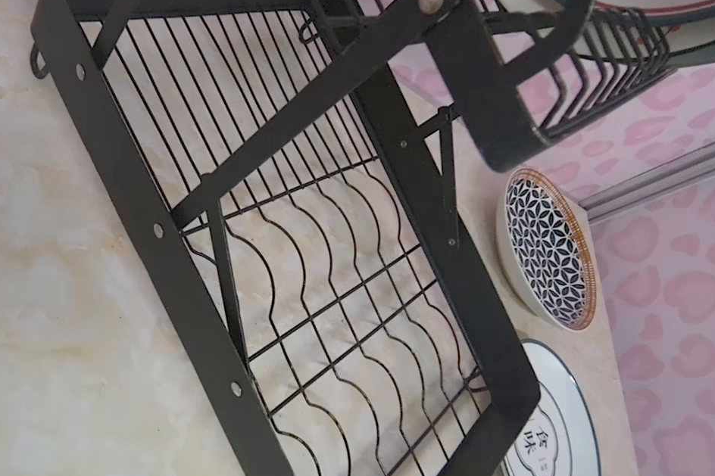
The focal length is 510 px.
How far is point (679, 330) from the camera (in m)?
0.742
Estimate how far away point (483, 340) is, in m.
0.469
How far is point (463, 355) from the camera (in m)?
0.515
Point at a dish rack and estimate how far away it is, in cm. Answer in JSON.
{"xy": [201, 111], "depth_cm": 39.7}
